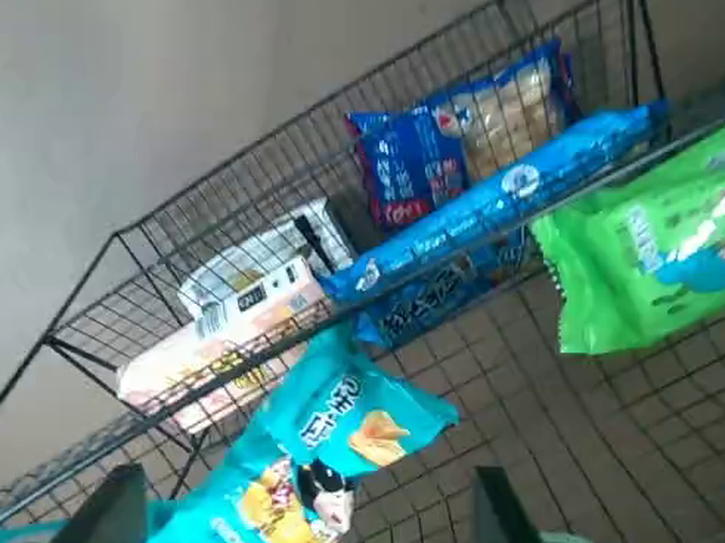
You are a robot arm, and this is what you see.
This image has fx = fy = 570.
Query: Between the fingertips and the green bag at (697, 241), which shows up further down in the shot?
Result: The fingertips
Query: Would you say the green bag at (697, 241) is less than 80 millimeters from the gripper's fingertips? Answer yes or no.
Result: No
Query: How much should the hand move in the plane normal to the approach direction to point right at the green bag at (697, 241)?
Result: Right 109 millimeters and up 62 millimeters
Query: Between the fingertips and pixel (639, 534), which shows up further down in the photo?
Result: Pixel (639, 534)
